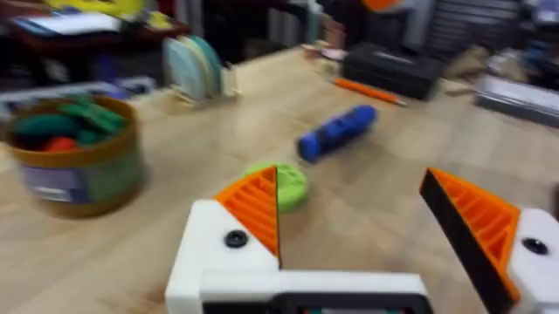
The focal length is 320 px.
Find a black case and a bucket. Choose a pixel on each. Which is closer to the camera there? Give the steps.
Black case: pixel (404, 74), depth ~ 74.4 cm
Bucket: pixel (82, 180), depth ~ 34.4 cm
Comparison: 34.4 < 74.4
Closer to the camera: bucket
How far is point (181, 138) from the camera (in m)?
0.536
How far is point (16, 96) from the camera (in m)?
1.317
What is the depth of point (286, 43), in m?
2.721
